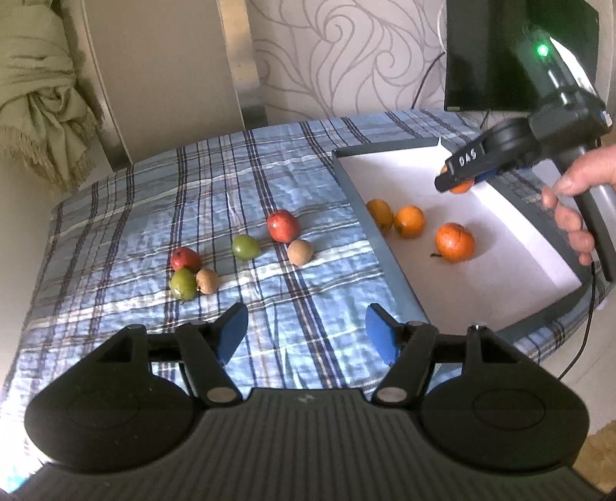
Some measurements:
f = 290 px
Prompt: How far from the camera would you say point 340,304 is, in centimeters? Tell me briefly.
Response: The camera is 23.3 centimetres from point 340,304.

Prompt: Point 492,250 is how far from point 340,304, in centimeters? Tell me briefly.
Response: Best guess: 16.8 centimetres.

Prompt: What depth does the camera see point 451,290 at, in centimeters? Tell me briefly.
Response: Somewhere near 22.6 centimetres.

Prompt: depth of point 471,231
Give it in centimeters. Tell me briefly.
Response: The camera is 27.6 centimetres from point 471,231.

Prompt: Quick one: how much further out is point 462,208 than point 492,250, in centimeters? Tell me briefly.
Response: My estimate is 5.6 centimetres.

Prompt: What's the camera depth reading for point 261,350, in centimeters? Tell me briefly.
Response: Its depth is about 20.8 centimetres.

